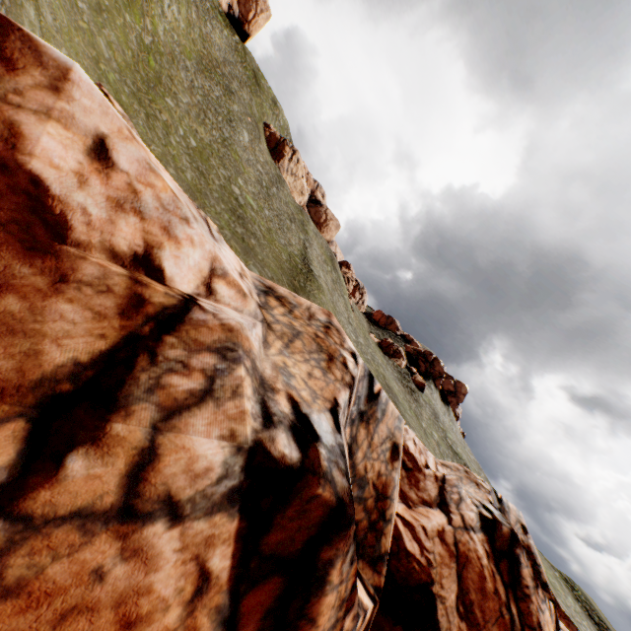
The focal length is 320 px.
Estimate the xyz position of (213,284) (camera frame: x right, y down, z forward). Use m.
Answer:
(-1.72, -0.52, 5.32)

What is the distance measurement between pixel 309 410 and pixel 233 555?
230 centimetres

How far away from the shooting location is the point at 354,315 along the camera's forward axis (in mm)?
57656

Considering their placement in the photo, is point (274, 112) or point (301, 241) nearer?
point (301, 241)

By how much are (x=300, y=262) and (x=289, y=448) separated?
34275 millimetres

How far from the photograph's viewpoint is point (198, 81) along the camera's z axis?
37.1 metres

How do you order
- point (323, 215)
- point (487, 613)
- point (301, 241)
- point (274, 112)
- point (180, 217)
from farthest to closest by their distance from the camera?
point (274, 112)
point (323, 215)
point (301, 241)
point (487, 613)
point (180, 217)

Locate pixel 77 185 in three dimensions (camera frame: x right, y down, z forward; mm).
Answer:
(-2749, -1497, 3643)

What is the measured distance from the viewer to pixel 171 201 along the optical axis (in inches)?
180

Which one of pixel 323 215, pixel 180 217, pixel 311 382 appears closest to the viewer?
pixel 180 217

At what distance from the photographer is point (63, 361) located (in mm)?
3383

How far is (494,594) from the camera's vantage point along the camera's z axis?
13.3 m

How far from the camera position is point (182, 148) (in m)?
26.8

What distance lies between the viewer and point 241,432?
4.27 metres

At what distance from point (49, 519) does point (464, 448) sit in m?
74.1

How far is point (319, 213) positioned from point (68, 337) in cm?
6614

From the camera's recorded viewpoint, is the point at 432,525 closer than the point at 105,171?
No

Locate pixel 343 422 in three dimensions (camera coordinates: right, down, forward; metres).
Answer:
(0.62, 2.38, 7.01)

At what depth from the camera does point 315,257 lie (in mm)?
47375

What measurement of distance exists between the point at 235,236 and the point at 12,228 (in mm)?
24137

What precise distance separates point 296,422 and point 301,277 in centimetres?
2988

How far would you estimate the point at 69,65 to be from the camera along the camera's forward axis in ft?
11.5

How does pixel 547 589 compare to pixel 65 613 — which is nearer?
pixel 65 613
